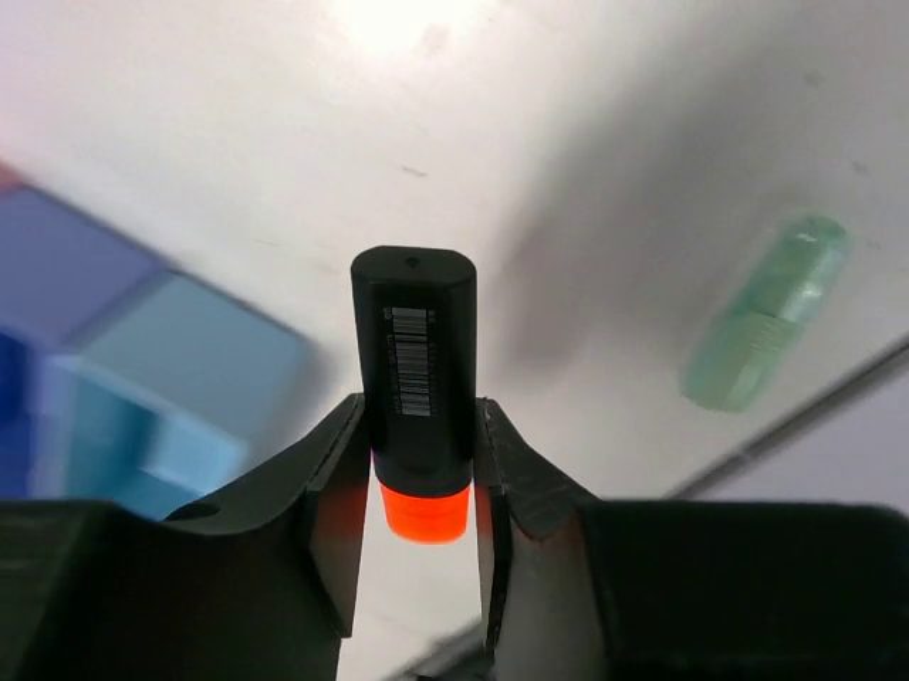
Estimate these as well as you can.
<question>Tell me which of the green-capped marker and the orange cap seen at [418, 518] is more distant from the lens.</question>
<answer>the green-capped marker</answer>
